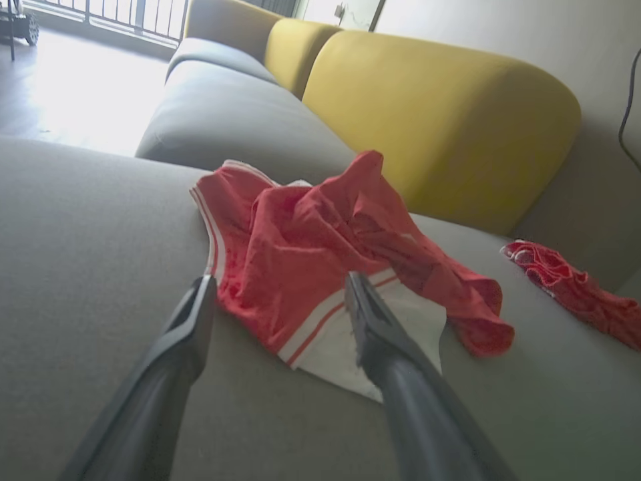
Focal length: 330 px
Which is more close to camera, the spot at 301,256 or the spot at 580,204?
spot at 301,256
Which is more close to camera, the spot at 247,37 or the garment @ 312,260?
garment @ 312,260
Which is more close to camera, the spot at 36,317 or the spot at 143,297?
spot at 36,317
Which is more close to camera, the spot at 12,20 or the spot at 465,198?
spot at 465,198
